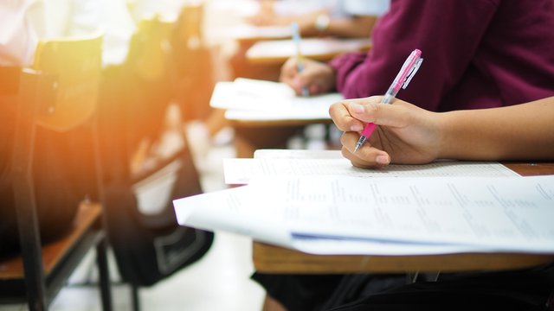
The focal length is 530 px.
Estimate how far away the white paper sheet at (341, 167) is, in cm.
66.9
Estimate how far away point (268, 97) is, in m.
1.195
